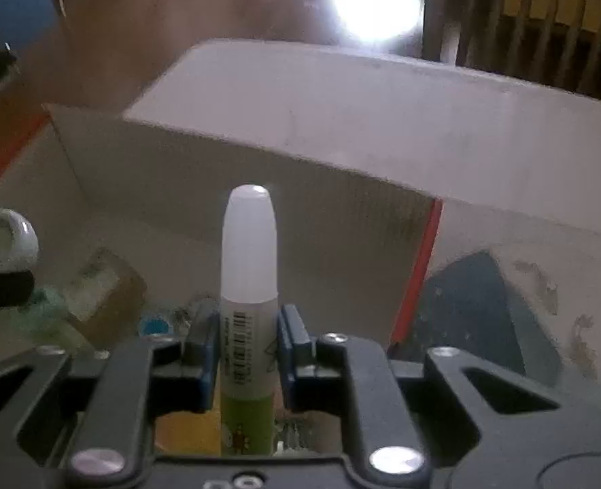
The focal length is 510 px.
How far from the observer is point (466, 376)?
0.290 feet

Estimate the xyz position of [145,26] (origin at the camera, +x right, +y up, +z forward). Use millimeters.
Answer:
(-695, 983, 2075)

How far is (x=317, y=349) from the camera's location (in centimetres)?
10.7

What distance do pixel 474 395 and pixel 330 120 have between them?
0.412 m

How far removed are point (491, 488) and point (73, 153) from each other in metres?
0.376

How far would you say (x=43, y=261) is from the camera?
37.1 centimetres

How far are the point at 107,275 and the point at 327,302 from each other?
0.489ft

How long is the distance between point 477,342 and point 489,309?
0.028 metres

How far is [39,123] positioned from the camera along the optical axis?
0.327 meters

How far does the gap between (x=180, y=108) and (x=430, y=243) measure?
0.330 m

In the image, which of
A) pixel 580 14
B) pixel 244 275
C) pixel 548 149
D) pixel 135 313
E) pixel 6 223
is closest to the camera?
pixel 244 275

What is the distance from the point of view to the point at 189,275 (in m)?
0.366

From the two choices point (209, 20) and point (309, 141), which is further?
point (209, 20)

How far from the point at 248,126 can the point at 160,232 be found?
0.458 feet

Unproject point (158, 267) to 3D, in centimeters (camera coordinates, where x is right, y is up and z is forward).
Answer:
(-10.6, -1.8, 37.0)

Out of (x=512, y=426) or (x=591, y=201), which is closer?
(x=512, y=426)

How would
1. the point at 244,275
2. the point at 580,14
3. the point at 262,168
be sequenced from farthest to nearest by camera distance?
the point at 580,14 > the point at 262,168 > the point at 244,275

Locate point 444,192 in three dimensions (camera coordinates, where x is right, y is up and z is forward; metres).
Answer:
(0.120, 0.042, 0.407)

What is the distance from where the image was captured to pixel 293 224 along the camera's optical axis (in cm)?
32.6

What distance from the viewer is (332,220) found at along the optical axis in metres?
0.307

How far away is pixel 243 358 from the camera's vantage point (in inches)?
4.76

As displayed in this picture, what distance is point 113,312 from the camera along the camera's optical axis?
0.318 metres

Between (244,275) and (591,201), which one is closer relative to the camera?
(244,275)
